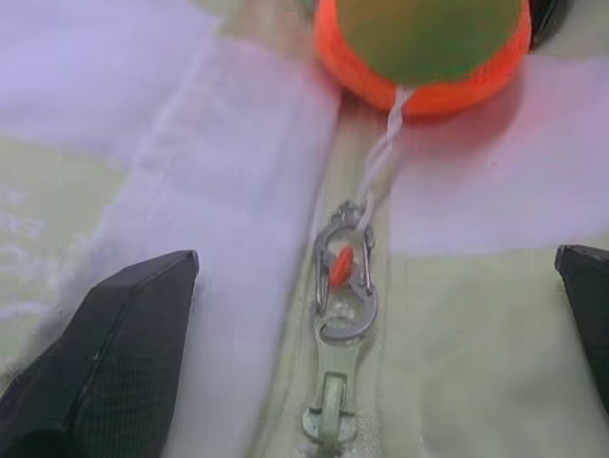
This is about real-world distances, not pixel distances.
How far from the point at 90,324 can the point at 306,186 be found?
7.2 centimetres

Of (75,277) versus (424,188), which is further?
(424,188)

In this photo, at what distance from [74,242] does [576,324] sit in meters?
0.095

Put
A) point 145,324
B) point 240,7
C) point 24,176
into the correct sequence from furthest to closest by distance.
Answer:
point 240,7, point 24,176, point 145,324

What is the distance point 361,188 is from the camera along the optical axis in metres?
0.132

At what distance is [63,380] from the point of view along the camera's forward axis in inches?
2.47

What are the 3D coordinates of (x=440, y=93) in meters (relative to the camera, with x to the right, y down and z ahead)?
(0.037, -0.037, 0.141)

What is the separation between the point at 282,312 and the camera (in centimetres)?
10.7

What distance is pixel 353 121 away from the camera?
0.142 metres

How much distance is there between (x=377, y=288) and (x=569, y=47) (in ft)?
0.368

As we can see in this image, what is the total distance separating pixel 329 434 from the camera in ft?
0.287

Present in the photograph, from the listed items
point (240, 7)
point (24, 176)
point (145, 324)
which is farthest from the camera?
point (240, 7)

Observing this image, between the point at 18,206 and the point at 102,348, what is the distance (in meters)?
0.054

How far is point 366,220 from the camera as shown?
0.124 m

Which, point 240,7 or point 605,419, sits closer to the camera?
point 605,419

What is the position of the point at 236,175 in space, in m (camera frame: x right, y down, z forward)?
(-0.016, -0.013, 0.126)

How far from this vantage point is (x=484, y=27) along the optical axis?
0.442 ft

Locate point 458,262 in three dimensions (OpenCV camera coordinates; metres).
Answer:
(0.035, 0.008, 0.119)

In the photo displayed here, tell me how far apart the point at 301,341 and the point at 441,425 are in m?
0.030

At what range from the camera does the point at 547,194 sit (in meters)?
0.130

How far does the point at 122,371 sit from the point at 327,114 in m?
0.094

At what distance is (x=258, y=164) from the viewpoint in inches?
5.11

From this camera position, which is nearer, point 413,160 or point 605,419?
point 605,419
